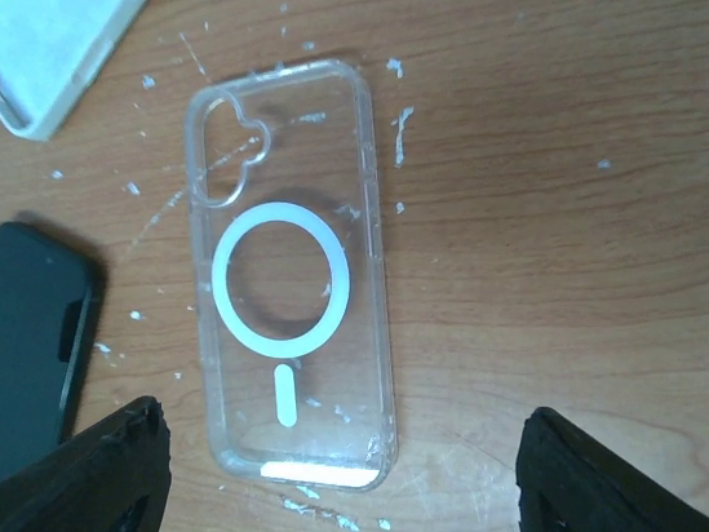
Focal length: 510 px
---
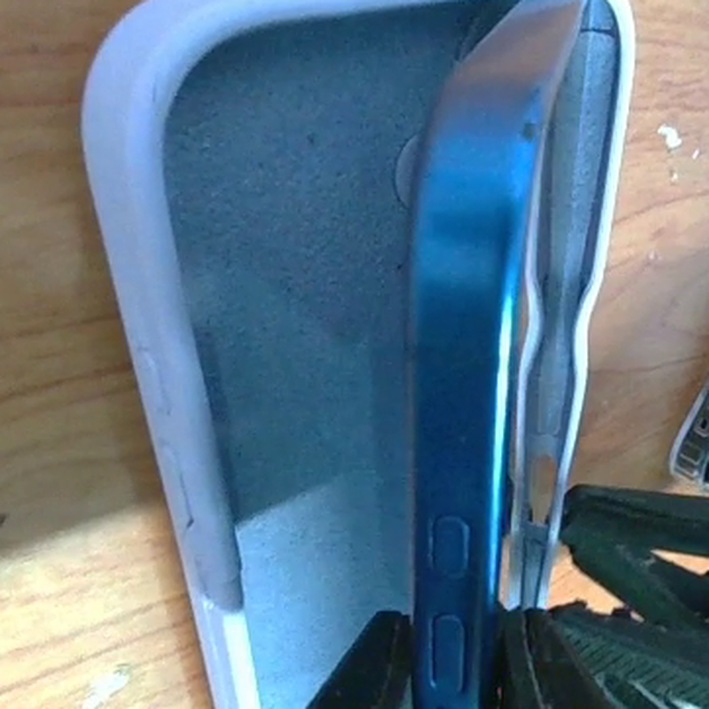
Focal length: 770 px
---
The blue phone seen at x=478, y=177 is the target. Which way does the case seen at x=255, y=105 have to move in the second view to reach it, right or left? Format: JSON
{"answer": "right"}

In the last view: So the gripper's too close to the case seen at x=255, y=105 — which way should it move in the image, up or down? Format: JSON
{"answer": "down"}

